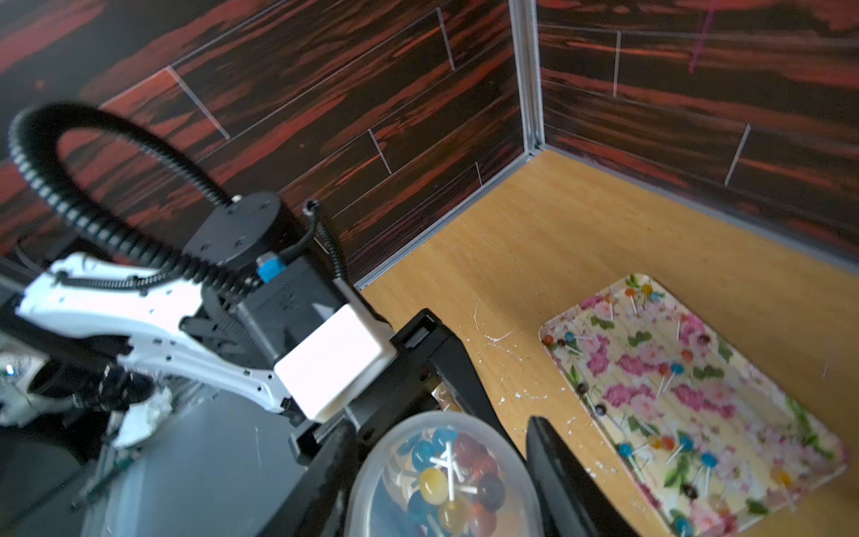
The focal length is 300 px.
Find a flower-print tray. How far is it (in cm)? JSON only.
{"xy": [720, 446], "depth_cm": 36.8}
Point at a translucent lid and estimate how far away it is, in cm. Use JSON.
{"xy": [484, 493], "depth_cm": 8.7}
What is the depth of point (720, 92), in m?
0.463
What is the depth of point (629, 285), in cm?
52.1
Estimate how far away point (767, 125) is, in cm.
43.7
